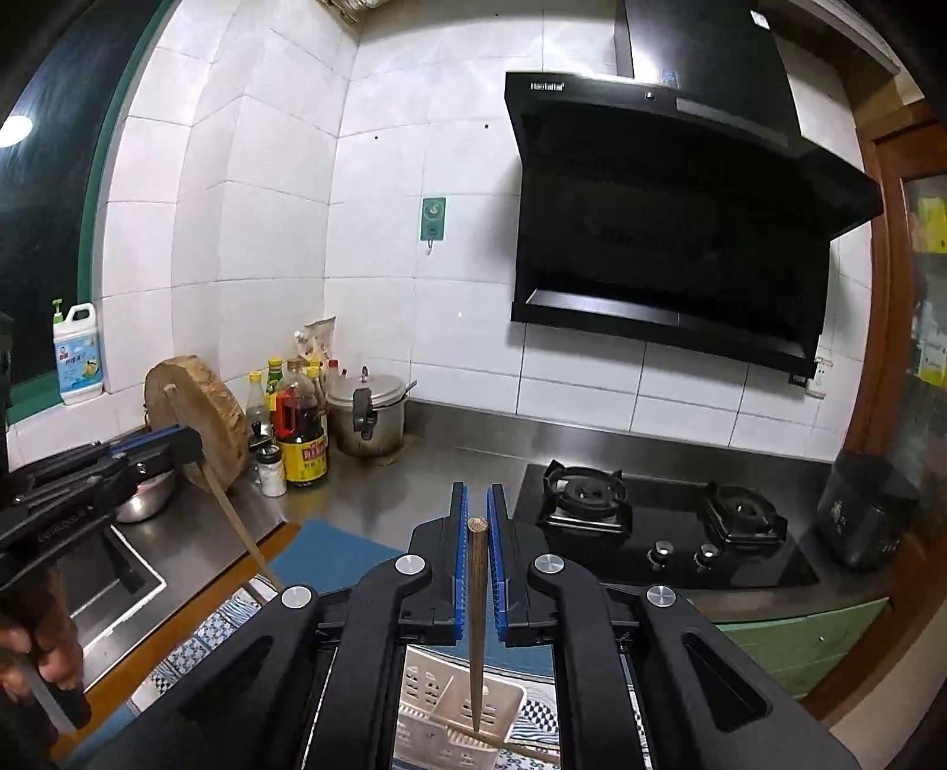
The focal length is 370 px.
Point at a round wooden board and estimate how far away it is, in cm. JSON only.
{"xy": [205, 402], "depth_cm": 58.7}
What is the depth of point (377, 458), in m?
0.957
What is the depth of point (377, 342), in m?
1.084
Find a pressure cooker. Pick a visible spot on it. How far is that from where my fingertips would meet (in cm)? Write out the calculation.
Where the fingertips would meet: pixel (475, 503), depth ≈ 12.9 cm
Pressure cooker: pixel (366, 407), depth ≈ 81.6 cm
Ahead = object depth − fingertip depth = 81.6 − 12.9 = 68.7 cm
Right of the fingertips ≈ -24.3 cm
Down from the fingertips ≈ -2.6 cm
Distance = √(ahead² + right² + down²) = √(68.7² + (-24.3)² + (-2.6)²) = 72.9 cm
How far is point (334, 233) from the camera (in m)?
1.020
